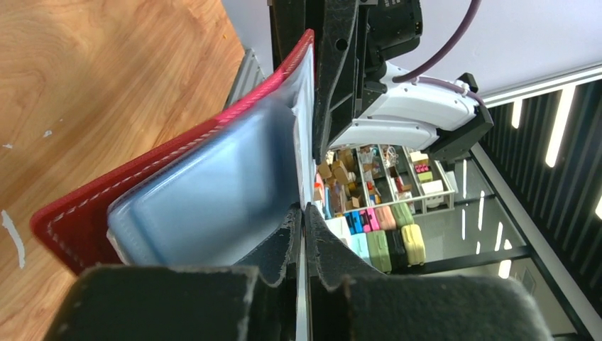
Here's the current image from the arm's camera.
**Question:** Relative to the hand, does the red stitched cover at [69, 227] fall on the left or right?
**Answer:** left

